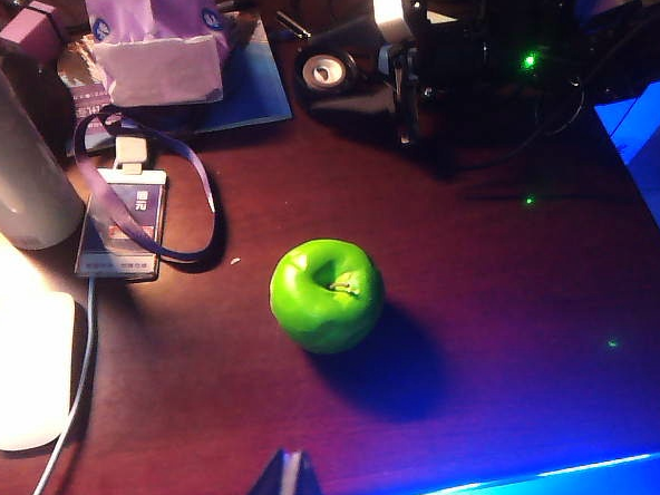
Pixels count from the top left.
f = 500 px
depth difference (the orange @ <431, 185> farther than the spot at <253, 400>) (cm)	can't see any orange
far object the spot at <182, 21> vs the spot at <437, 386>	spot at <182, 21>
